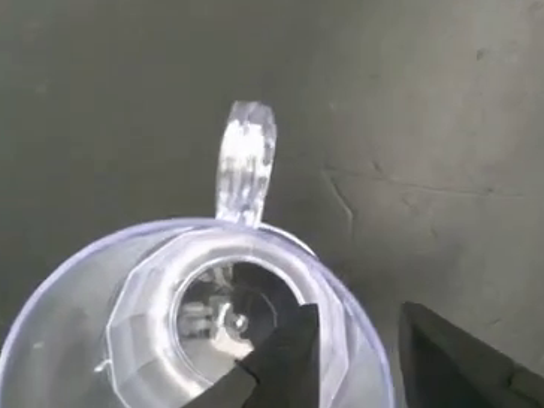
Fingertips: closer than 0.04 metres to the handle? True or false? false
